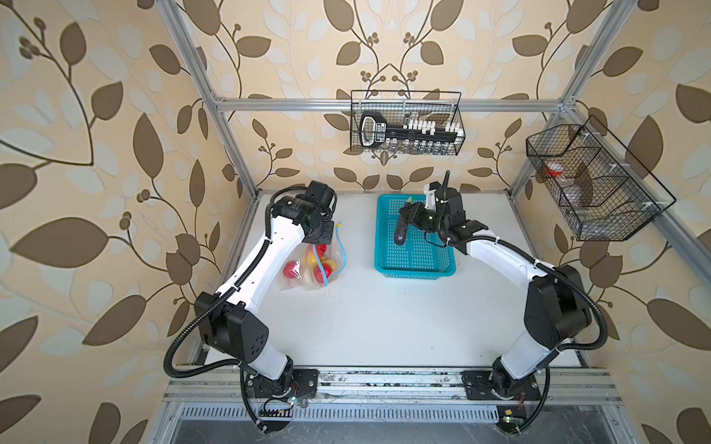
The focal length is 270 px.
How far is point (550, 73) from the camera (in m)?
0.864
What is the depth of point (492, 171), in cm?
117.5
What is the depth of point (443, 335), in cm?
83.9
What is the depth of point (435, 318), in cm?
88.6
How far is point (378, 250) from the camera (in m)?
0.912
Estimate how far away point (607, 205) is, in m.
0.738
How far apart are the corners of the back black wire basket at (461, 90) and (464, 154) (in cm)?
20.3
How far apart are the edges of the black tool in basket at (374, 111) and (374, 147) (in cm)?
11.5
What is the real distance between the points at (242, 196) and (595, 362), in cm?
138.3
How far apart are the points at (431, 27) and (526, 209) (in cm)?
84.0
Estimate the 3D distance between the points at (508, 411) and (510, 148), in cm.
89.6
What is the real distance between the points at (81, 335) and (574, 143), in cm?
133.1
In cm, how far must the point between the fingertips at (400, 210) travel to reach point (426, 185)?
11.4
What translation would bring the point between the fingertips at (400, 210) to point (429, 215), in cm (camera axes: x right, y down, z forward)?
6.3, 2.0, -11.9
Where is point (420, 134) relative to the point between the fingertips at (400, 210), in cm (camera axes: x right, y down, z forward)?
5.6, -23.2, -4.5
